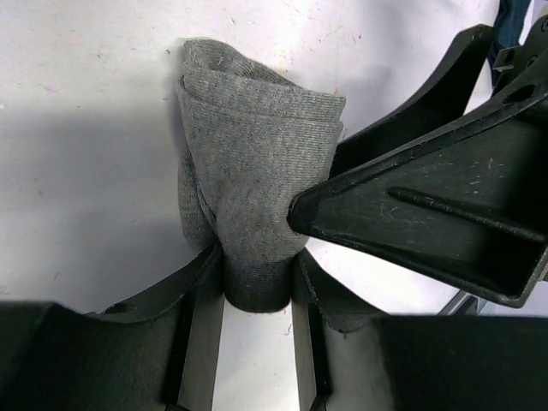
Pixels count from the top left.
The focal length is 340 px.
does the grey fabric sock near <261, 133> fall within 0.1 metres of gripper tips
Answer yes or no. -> yes
